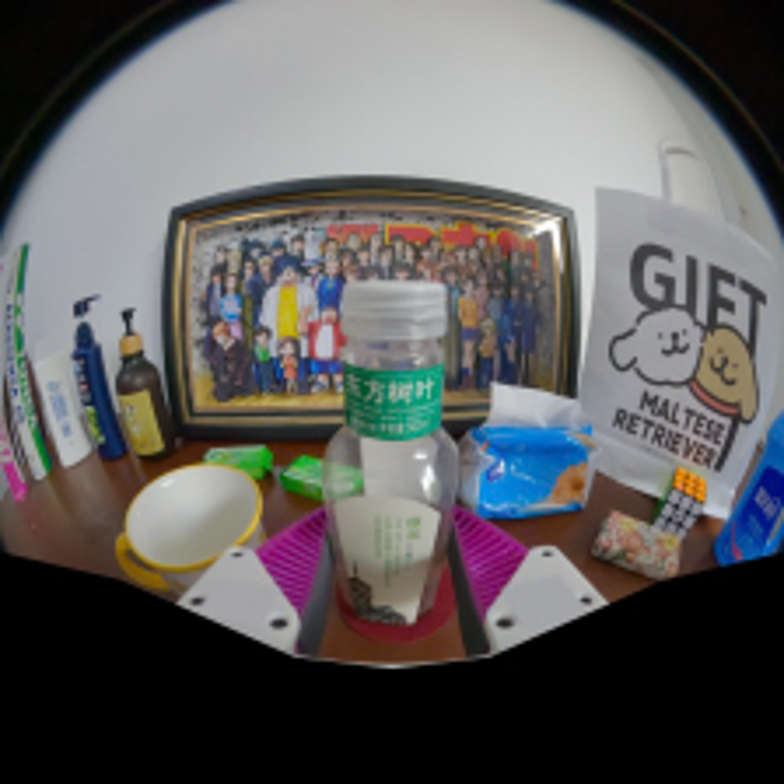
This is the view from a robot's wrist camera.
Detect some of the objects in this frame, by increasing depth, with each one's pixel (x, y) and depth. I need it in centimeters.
1. white and yellow mug: [180, 523], 16.4 cm
2. blue tissue pack: [505, 470], 25.2 cm
3. green snack packet: [302, 477], 28.5 cm
4. brown pump bottle: [148, 425], 29.1 cm
5. green snack packet: [253, 460], 30.8 cm
6. framed picture: [257, 278], 34.7 cm

